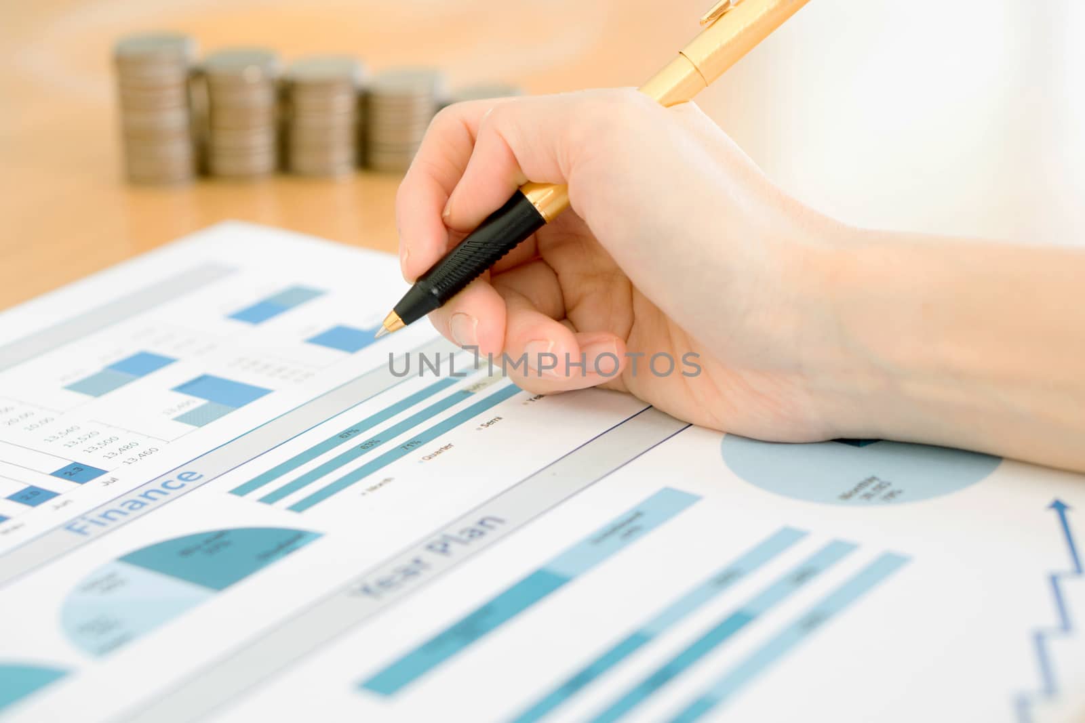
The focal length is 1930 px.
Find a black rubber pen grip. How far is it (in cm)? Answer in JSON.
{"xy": [471, 257], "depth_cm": 39.7}
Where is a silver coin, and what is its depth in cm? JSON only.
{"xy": [154, 48], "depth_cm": 54.3}
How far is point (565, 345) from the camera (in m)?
0.393
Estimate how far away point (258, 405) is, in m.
0.406
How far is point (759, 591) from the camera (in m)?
0.335
